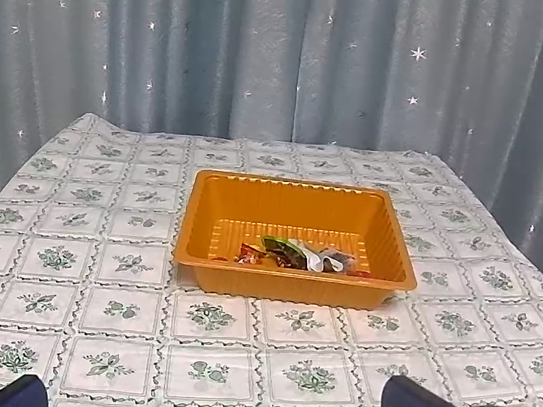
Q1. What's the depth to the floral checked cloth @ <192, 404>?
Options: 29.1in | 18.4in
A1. 18.4in

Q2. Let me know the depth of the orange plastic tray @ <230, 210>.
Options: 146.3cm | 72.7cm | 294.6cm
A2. 72.7cm

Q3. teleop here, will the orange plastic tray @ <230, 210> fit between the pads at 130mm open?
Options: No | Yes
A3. No

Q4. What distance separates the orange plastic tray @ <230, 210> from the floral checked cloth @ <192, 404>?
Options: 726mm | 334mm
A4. 334mm

